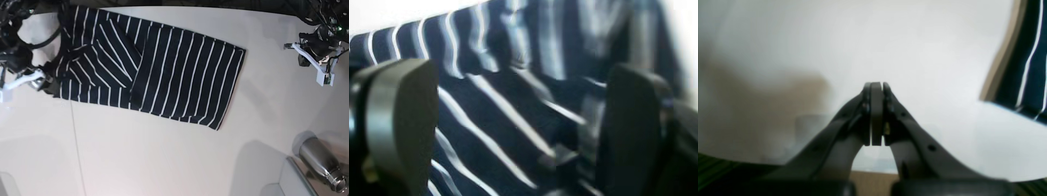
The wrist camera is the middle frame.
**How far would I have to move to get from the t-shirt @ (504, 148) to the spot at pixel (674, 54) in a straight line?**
0.122m

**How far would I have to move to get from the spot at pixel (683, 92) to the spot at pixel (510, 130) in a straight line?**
0.109m

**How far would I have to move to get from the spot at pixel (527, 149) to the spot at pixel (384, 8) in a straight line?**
0.167m

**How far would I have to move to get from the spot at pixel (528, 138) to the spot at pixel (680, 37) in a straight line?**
0.109m

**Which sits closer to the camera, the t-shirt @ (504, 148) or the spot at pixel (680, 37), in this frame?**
The spot at pixel (680, 37)

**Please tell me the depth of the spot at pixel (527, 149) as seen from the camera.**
0.225m

